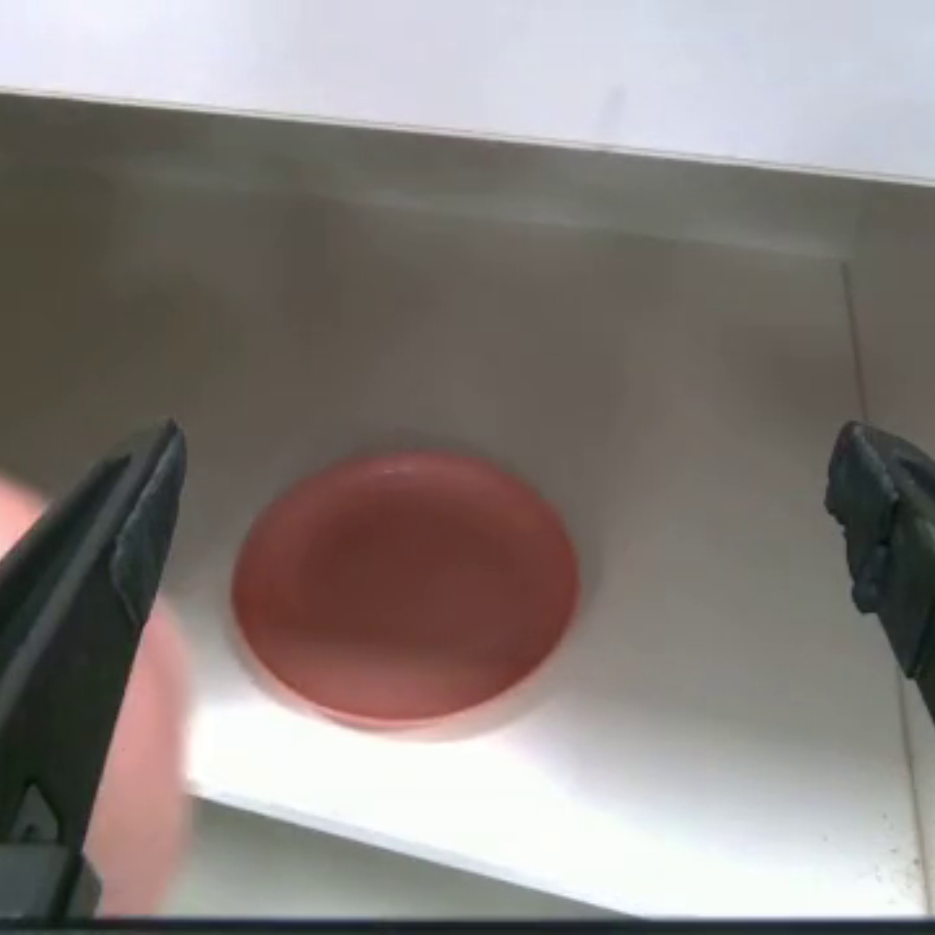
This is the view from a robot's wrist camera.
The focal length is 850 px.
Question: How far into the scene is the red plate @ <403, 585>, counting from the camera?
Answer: 39.9 centimeters.

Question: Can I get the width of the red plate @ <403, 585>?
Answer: 16.0 centimeters.

